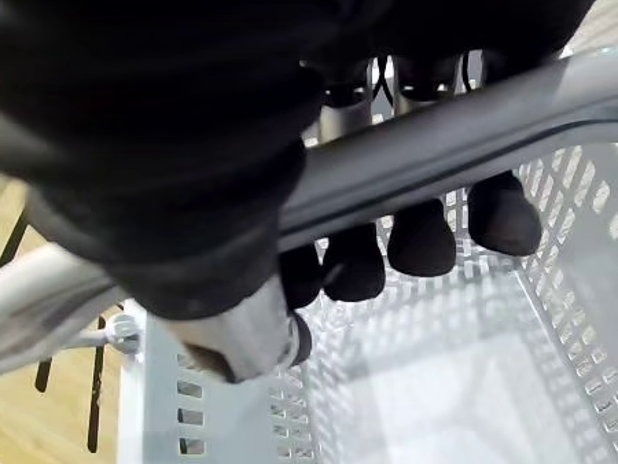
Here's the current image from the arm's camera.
Which is further off, the spot at (558, 313) or the spot at (398, 111)? Format: JSON
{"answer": "spot at (558, 313)"}
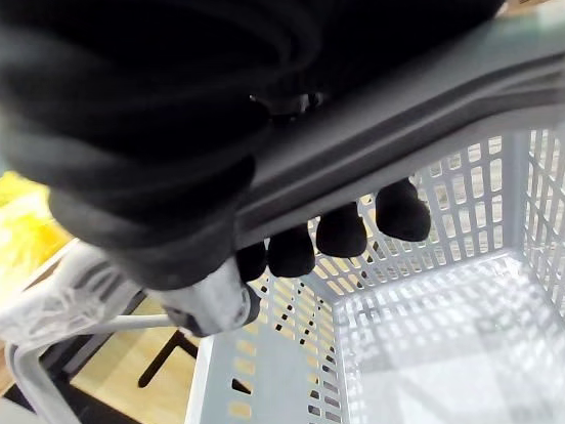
Which is further off, the spot at (350, 310) or the spot at (31, 293)? Format: JSON
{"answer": "spot at (350, 310)"}
